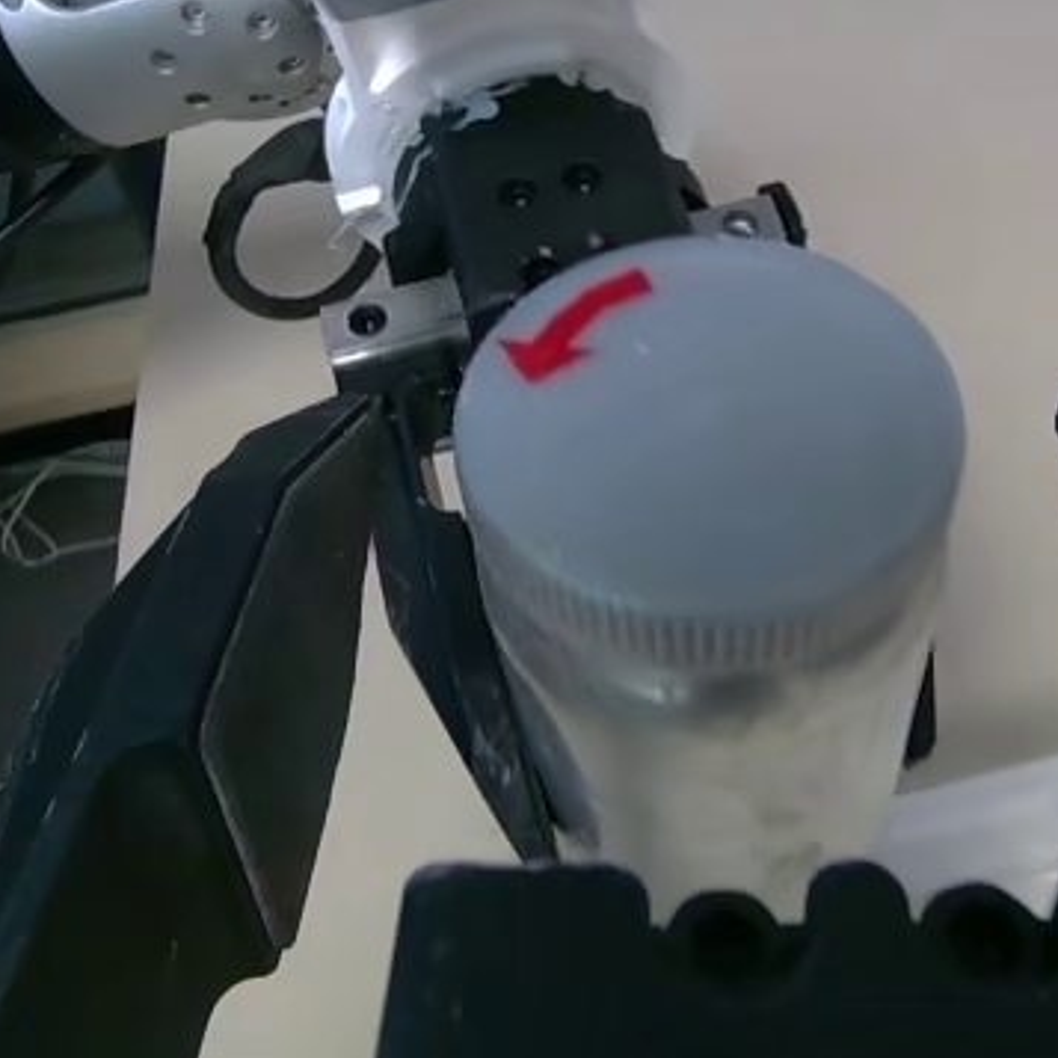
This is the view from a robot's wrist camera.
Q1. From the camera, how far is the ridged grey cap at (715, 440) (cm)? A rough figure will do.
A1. ~12 cm

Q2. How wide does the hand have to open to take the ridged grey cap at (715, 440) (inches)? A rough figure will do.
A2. ~2 in

